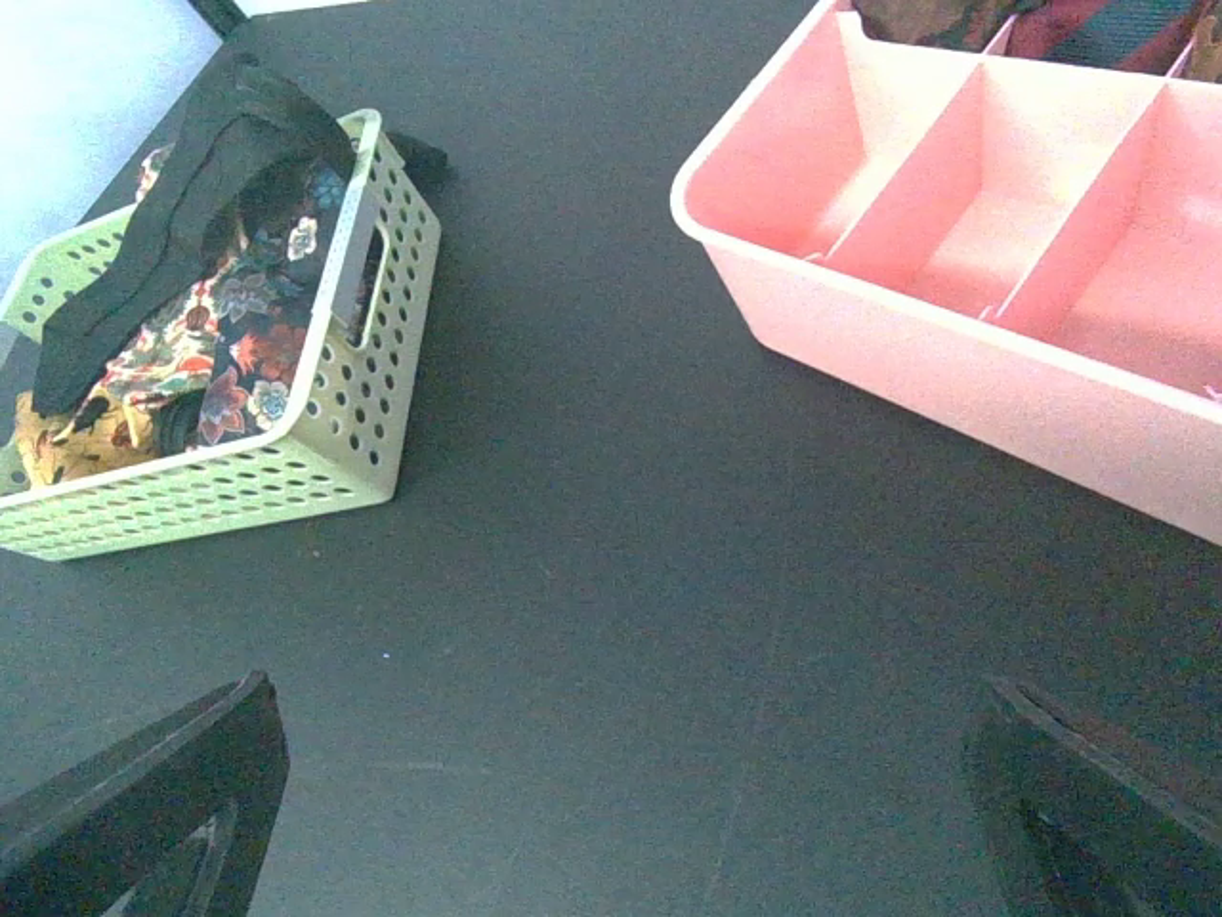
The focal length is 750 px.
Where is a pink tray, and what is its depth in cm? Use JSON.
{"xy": [953, 365], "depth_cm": 23.3}
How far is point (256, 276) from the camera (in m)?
0.377
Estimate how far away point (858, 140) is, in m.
0.332
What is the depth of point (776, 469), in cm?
30.2
